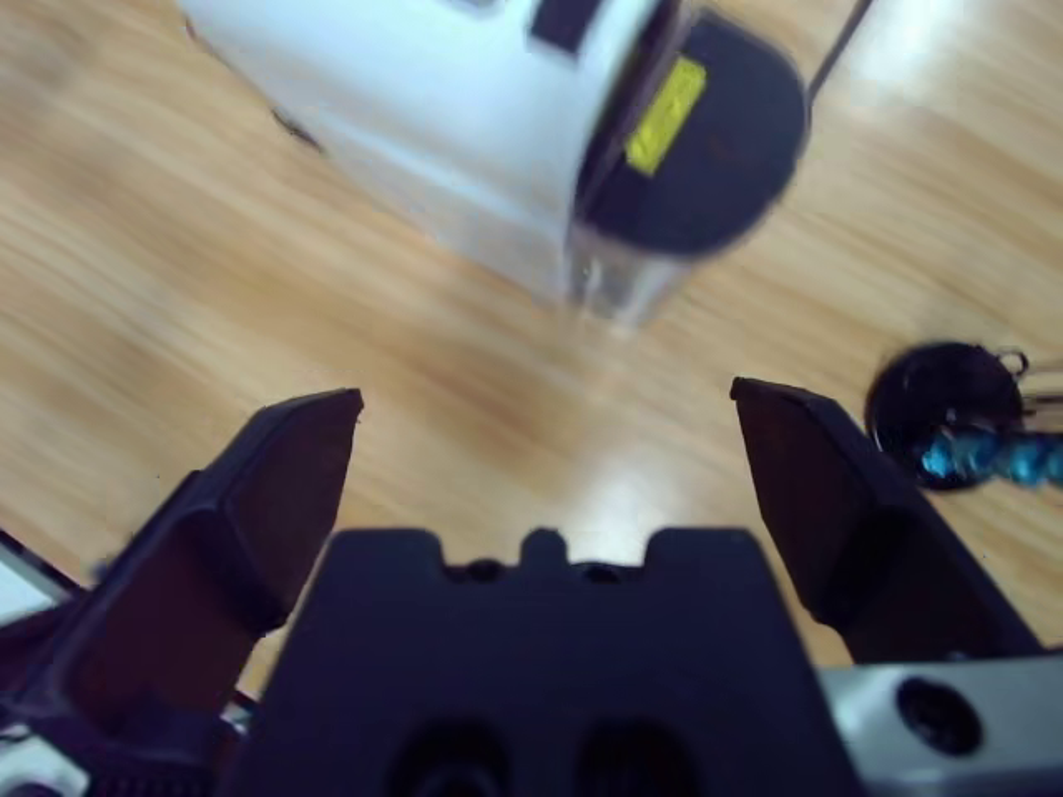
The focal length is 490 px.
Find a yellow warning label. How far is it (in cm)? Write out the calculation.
Position in the image: (681, 92)
Edge pixels: (634, 169), (697, 63)
Apparent span = sqrt((697 - 634)^2 + (169 - 63)^2) = 123 px
Real span: about 5.0 cm
Distance = focal length * real span / apparent span = 490 * 5.0 / 123 = 19.9 cm
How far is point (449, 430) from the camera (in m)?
0.37
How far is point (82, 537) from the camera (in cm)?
38.3
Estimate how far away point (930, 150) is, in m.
0.36
